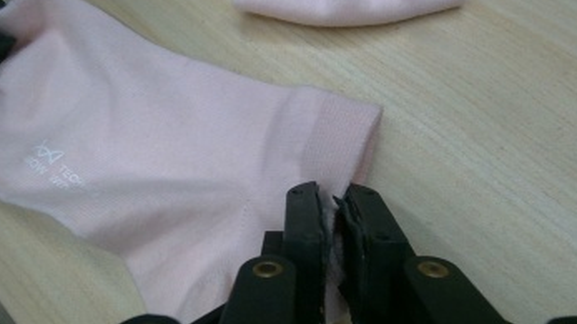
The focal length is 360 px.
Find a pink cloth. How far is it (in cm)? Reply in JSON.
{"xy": [320, 9], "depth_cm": 12.3}
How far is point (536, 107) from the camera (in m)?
0.115
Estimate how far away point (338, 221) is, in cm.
9.1
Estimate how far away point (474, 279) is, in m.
0.105
